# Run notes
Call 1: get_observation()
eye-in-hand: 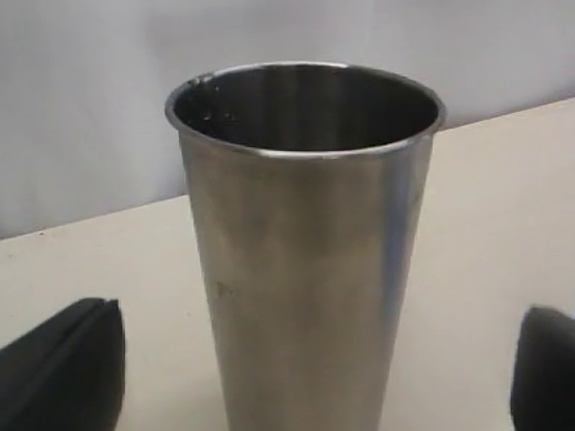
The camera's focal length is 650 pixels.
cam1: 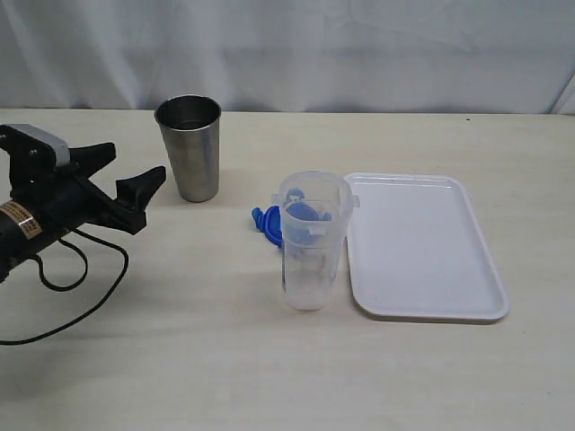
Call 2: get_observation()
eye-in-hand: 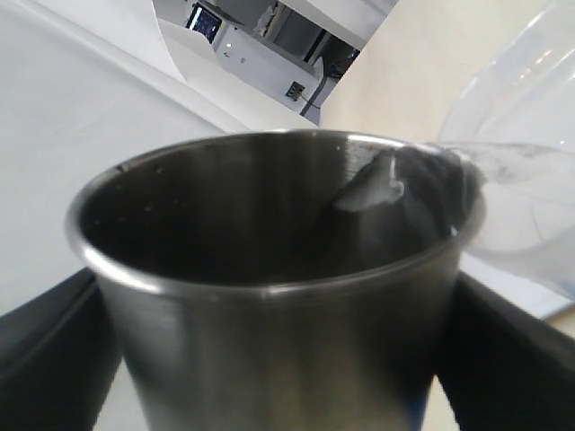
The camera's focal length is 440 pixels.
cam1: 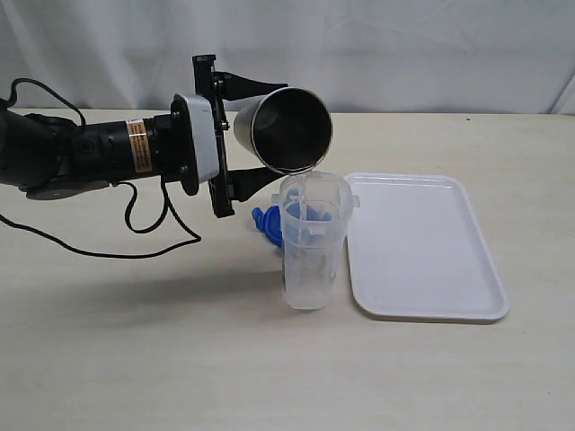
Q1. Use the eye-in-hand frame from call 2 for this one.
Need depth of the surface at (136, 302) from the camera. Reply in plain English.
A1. The camera is 7.5 cm from the surface at (136, 302).

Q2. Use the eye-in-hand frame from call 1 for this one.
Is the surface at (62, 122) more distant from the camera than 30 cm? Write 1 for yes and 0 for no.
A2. 1

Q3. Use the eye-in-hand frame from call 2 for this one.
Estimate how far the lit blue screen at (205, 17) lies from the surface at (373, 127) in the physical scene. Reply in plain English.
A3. Best guess: 227.1 cm.

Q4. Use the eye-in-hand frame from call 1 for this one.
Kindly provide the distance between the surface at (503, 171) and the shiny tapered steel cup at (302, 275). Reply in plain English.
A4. About 33.5 cm apart.

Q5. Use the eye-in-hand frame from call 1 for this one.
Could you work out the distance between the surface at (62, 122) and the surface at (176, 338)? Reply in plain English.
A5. I'd say 16.7 cm.

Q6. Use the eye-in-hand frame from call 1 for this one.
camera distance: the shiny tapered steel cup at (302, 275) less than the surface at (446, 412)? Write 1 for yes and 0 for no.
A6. 1

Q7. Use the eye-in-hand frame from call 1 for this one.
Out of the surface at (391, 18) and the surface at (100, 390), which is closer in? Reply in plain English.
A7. The surface at (100, 390) is nearer.

